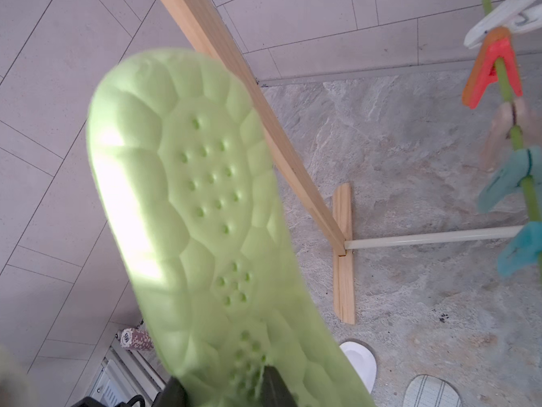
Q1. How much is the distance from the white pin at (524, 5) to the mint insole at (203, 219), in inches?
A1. 9.2

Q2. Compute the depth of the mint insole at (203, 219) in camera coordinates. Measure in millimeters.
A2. 82

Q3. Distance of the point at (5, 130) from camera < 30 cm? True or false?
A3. false

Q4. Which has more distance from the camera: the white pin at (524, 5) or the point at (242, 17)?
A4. point at (242, 17)

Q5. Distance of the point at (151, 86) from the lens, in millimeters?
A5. 73

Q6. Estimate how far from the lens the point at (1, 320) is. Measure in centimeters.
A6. 42.3

